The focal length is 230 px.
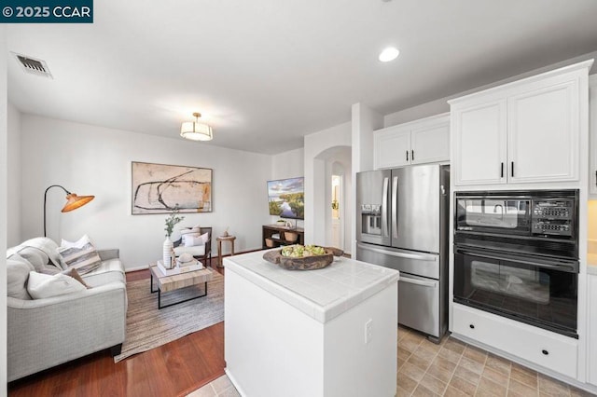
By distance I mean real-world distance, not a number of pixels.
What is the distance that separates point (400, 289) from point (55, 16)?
12.1 feet

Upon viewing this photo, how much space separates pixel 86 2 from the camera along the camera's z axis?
1.45 meters

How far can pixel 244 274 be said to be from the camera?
4.92 ft

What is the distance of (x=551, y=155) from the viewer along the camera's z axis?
1725mm

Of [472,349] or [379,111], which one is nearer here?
[472,349]

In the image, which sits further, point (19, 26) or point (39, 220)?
point (39, 220)

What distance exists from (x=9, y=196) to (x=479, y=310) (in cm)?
559

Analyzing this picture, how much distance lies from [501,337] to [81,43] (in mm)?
4269

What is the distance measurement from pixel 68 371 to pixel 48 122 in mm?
3731

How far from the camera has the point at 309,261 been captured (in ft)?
4.76

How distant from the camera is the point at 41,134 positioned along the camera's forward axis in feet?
11.5

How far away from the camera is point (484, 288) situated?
2.04 m

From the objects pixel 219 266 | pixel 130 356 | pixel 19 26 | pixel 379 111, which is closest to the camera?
pixel 19 26

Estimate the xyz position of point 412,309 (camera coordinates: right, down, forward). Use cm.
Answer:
(119, 116, 235)

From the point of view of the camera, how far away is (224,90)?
8.70ft

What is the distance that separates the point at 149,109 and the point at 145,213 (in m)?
2.11

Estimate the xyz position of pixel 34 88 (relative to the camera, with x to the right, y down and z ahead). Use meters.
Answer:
(-3.03, -1.27, 2.58)

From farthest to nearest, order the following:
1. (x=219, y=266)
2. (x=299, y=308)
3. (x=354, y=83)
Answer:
(x=219, y=266), (x=354, y=83), (x=299, y=308)

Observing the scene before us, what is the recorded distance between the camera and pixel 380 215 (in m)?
2.60

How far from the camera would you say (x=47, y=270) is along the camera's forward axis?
2.19 meters

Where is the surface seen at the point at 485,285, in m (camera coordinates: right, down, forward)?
(1.69, 0.79, 2.04)

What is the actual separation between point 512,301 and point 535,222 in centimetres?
69
